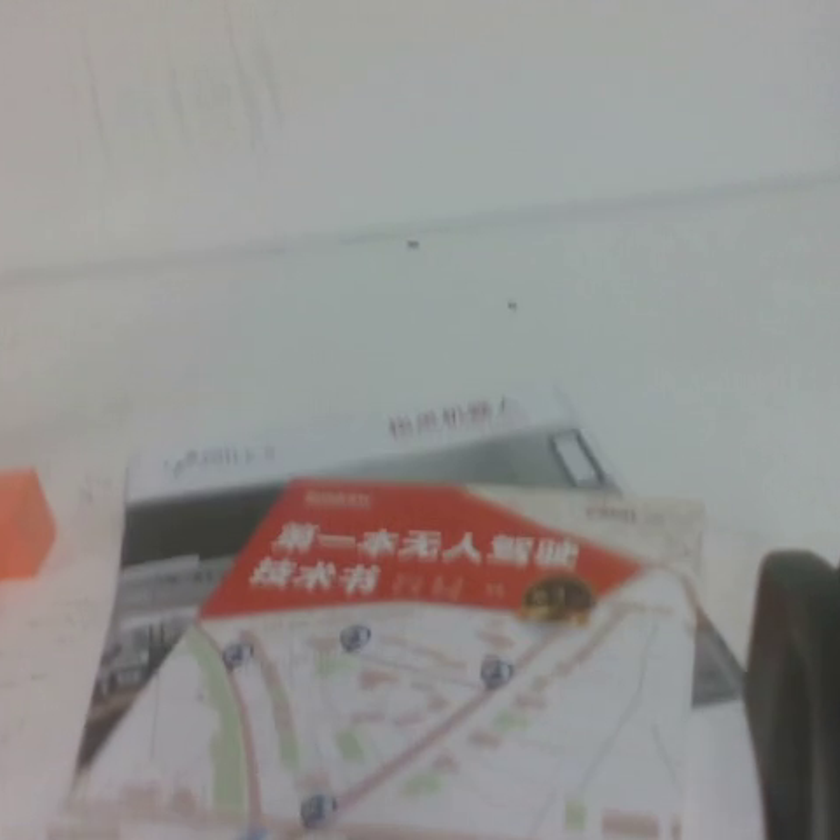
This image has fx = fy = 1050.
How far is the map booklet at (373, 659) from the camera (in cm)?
35.6
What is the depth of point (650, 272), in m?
0.68
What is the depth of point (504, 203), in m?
0.80
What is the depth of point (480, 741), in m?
0.32
